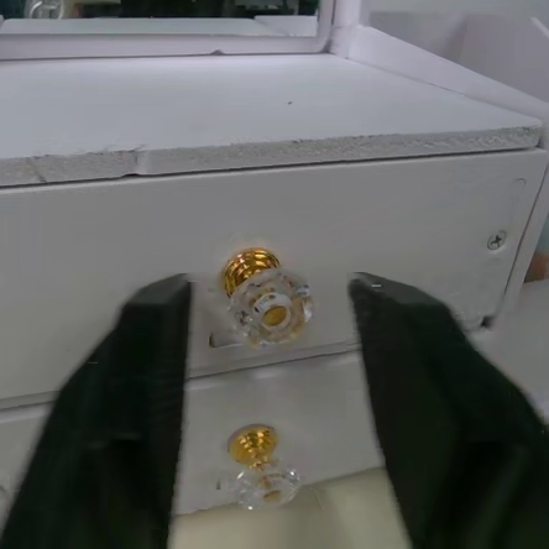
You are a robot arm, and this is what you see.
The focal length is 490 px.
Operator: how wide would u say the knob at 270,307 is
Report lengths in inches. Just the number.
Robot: 0.7
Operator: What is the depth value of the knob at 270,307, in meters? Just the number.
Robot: 0.106
